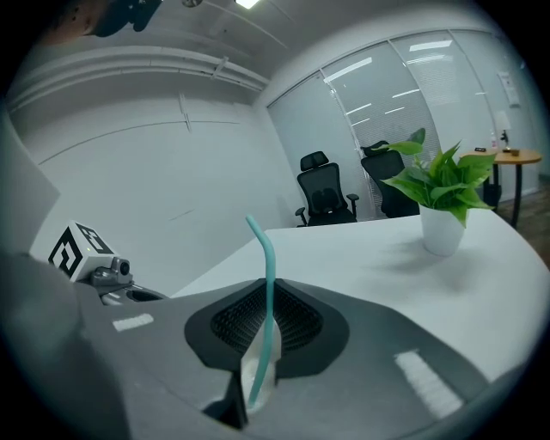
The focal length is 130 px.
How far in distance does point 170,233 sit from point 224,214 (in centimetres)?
62.0

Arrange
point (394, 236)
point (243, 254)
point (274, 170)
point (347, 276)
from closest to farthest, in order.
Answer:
point (347, 276) → point (394, 236) → point (243, 254) → point (274, 170)

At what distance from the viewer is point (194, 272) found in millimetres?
1158

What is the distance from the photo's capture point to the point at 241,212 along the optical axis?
1640mm

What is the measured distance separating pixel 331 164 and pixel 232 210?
4.270 ft

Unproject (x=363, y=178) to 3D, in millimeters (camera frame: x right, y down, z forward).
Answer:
(1215, -546, 1536)

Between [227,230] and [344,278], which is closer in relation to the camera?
[344,278]

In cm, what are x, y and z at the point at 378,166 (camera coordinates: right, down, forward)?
(103.3, -51.9, 104.7)

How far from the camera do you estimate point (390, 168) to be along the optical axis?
39.60 inches

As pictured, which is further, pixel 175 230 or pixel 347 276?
pixel 175 230

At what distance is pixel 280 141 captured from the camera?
6.679 ft

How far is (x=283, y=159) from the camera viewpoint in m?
2.119

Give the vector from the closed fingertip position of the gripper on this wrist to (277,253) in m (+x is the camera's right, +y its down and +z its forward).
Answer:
(0.015, 0.063, 0.318)

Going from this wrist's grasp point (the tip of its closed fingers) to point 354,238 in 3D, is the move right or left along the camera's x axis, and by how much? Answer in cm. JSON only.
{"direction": "right", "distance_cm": 22.6}

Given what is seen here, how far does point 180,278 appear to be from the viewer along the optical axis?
1.052 m

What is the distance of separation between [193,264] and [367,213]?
2.311 metres

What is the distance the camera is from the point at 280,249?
440 millimetres

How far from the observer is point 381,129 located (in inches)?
44.65

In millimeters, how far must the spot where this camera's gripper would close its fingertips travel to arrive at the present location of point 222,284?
316

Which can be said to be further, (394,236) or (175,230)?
(175,230)

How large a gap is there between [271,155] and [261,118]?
28.93 inches

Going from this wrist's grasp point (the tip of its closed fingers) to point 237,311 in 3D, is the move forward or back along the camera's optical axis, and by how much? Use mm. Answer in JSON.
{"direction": "back", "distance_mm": 36}

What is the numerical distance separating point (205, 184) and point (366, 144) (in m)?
2.030

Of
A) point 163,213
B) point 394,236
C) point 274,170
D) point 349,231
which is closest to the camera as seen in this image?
point 394,236

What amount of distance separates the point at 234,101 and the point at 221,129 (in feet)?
2.479

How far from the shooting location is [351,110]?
1.227m

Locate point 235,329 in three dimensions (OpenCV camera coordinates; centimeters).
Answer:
(-2.6, 7.3, 6.8)
